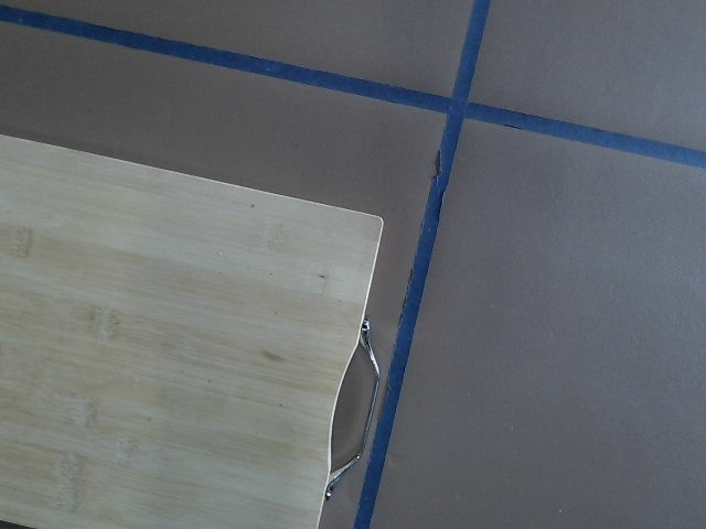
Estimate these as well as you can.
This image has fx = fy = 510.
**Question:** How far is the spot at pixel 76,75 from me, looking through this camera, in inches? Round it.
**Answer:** About 13 inches.

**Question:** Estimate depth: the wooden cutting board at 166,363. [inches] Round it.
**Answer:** About 13 inches.

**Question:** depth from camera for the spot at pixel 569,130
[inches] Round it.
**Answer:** About 13 inches.

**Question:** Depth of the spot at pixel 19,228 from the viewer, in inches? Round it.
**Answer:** About 13 inches.

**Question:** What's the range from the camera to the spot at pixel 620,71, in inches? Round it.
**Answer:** About 13 inches.

